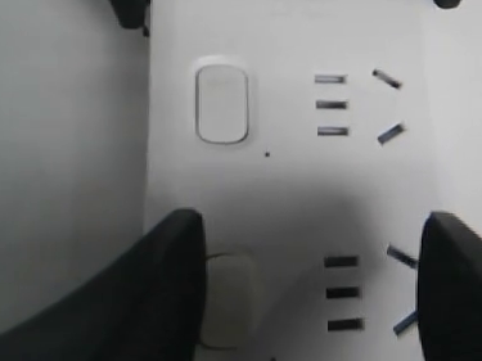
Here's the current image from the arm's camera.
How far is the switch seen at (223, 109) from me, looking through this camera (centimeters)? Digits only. 14
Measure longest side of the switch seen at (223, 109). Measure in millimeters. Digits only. 18
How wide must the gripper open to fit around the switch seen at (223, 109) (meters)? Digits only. 0.01
